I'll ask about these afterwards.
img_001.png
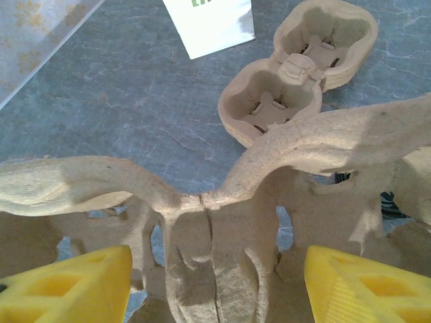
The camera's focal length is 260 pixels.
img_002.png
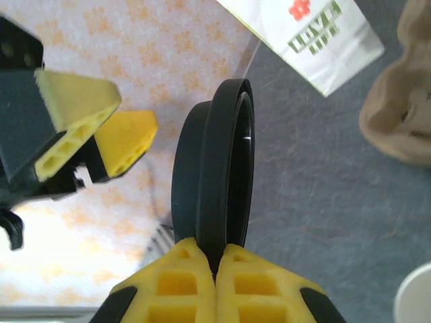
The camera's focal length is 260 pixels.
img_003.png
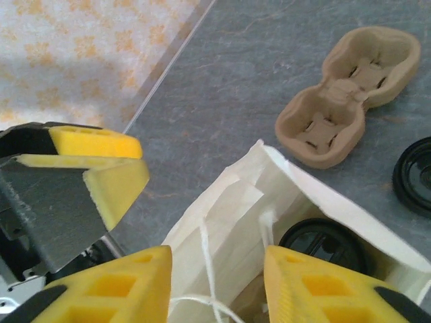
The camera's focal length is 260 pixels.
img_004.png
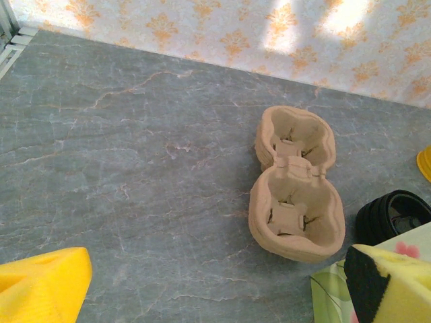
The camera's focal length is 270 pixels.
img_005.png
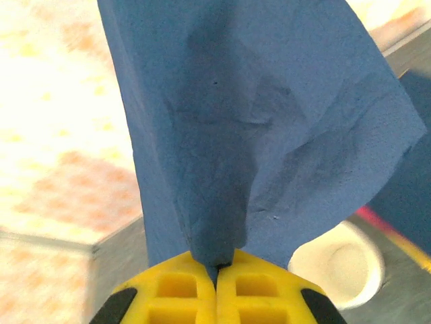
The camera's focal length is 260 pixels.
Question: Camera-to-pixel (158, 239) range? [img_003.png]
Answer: 505 millimeters.

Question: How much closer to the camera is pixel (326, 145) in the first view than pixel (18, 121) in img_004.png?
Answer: 295 millimeters.

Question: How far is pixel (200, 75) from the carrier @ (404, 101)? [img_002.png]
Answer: 499 millimeters.

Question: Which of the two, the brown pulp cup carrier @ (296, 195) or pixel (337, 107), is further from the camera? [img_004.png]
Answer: Pixel (337, 107).

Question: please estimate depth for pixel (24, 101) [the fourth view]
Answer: 390 millimeters.

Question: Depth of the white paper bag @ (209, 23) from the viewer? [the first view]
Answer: 368 millimeters.

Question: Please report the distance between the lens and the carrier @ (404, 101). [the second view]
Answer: 308 millimeters.

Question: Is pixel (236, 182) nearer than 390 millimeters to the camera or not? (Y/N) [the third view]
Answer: Y.

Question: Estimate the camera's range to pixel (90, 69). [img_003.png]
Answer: 616 millimeters.

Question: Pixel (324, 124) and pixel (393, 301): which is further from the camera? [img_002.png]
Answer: Pixel (324, 124).

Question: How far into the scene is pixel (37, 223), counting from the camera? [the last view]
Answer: 826 millimeters.

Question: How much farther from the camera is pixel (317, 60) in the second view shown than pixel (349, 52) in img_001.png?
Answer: 95 millimeters.

